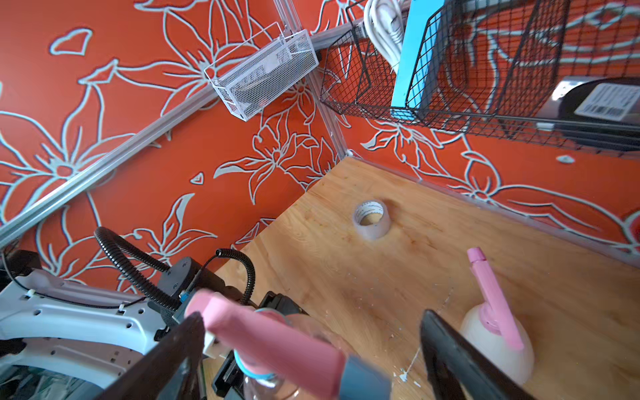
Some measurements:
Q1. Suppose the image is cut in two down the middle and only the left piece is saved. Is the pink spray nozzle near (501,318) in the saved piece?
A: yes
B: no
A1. B: no

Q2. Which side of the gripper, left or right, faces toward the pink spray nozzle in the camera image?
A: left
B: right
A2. B: right

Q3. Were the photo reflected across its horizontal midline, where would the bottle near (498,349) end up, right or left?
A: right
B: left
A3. A: right

